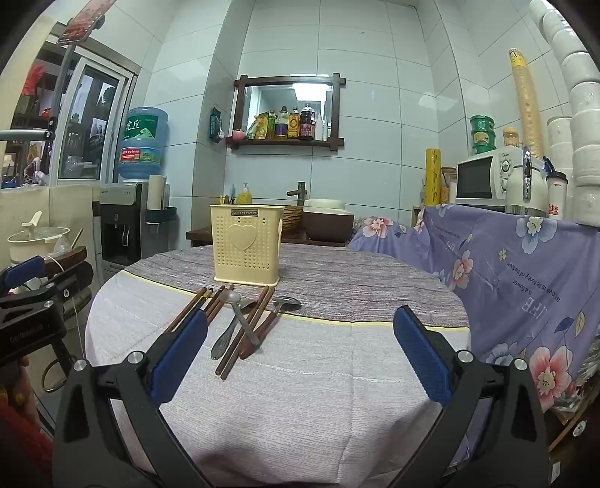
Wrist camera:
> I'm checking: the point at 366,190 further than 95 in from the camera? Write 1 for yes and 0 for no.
0
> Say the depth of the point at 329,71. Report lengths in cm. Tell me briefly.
From the viewpoint of this photo, the point at 329,71 is 128.9 cm away.
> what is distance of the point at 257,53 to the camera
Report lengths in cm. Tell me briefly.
The point at 257,53 appears at a camera distance of 130.0 cm.
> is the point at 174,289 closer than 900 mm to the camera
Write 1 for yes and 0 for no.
1
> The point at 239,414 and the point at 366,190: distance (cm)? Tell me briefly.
From the point at 239,414 to the point at 366,190 it is 143.4 cm.
